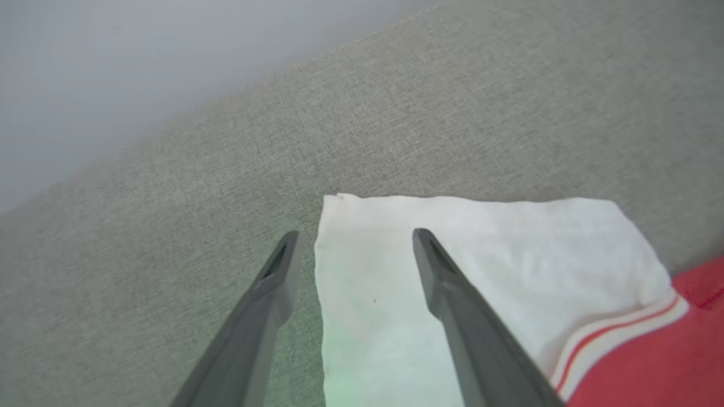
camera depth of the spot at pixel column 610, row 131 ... 17.8 cm.
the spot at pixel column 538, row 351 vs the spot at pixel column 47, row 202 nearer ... The spot at pixel column 538, row 351.
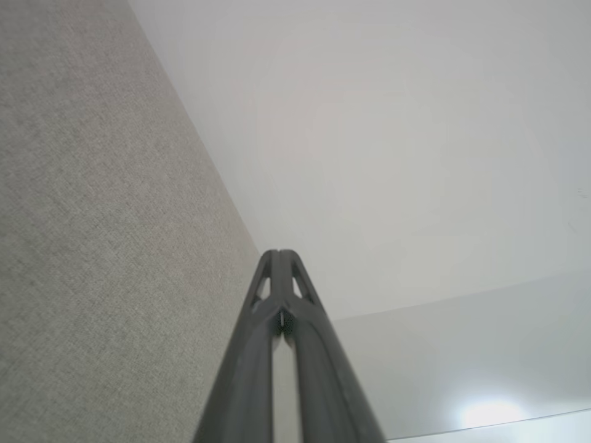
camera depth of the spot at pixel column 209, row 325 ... 27.5 cm.
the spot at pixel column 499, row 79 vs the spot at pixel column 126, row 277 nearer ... The spot at pixel column 126, row 277.
